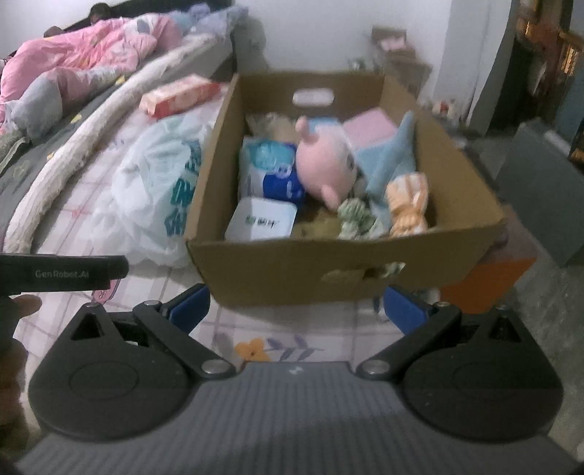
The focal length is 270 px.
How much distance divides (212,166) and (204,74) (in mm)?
1237

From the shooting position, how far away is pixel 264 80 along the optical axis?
17.38 inches

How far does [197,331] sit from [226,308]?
41mm

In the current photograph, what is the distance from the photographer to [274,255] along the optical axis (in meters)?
0.20

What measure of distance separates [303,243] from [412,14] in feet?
6.72

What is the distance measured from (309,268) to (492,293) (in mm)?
481

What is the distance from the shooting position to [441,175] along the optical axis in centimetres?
30.9

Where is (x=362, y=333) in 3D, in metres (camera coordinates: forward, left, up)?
(0.268, -0.070, -0.115)

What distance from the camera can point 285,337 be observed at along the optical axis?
262 mm

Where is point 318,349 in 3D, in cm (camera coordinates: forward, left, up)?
(25.7, -2.1, -12.6)

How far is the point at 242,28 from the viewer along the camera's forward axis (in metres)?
1.59

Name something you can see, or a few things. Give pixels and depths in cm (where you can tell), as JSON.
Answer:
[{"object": "grey floor", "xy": [548, 292]}, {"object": "round pink plush toy", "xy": [325, 164], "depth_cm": 31.8}, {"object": "light blue cloth", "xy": [392, 154], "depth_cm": 34.6}, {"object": "open brown cardboard box", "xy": [343, 265], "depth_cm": 22.0}, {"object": "white flat pack", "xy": [261, 219], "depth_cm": 27.3}]

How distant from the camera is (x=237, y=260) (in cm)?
20.7

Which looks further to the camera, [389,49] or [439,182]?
[389,49]

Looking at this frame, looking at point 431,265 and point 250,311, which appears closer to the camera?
point 431,265

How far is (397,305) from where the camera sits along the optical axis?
0.12 metres

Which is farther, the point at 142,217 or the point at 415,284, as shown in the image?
the point at 415,284

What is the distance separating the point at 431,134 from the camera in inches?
12.65
